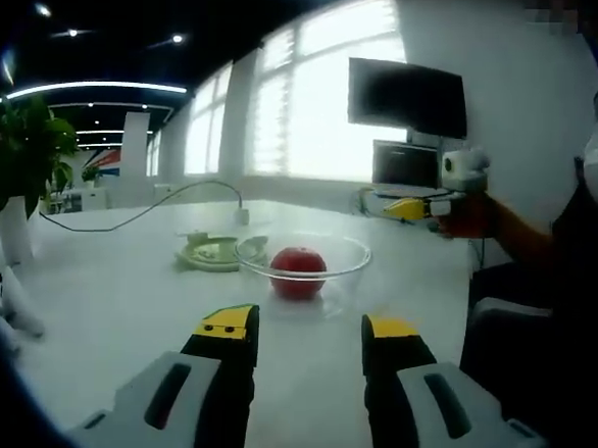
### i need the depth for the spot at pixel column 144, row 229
20.1 in

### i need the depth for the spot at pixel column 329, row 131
62.9 in

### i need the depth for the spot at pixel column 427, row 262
15.5 in

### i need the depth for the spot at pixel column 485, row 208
10.0 in

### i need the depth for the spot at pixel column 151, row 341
5.8 in

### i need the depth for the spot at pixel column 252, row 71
89.3 in

